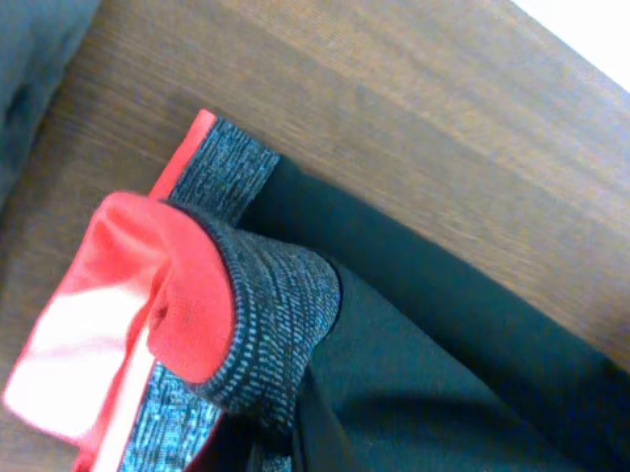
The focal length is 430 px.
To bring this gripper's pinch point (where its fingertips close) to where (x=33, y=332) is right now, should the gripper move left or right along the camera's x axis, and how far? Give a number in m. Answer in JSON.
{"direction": "left", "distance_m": 0.106}

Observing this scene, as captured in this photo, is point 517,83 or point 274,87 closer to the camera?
point 274,87

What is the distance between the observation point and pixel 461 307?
290 millimetres

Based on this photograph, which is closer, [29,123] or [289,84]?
[29,123]

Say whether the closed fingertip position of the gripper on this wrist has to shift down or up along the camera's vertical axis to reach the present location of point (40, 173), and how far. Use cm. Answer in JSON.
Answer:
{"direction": "up", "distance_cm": 6.3}

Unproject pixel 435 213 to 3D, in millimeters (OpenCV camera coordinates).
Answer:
(80, -15, 294)

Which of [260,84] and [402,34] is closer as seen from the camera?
[260,84]

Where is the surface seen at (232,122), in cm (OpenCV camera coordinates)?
(-4.6, -6.3, 23.4)

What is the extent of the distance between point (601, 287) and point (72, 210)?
396 millimetres

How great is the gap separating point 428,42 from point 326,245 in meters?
0.176

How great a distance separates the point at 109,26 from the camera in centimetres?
20.9

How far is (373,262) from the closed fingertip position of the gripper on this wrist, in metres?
0.174

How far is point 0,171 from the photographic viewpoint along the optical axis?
0.166 m

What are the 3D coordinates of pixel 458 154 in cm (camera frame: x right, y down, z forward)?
(10.2, -5.8, 31.2)

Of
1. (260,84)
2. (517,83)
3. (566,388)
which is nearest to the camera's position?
(260,84)

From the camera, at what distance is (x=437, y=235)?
0.961 feet

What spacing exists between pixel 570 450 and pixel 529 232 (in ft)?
0.525

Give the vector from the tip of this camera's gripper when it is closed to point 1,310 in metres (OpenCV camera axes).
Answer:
(-0.126, -0.002, 0.077)

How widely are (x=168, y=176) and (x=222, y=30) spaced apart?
9.5 cm

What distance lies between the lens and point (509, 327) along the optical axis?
0.309 meters

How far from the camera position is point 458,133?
1.034 ft

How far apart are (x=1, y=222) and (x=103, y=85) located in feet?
0.265

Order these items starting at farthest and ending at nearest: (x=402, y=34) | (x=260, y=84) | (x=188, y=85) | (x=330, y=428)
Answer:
1. (x=402, y=34)
2. (x=260, y=84)
3. (x=188, y=85)
4. (x=330, y=428)

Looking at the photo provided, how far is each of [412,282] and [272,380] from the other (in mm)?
208

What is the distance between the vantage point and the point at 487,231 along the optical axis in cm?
31.5

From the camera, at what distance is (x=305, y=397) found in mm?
76

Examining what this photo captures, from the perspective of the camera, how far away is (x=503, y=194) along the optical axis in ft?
1.076
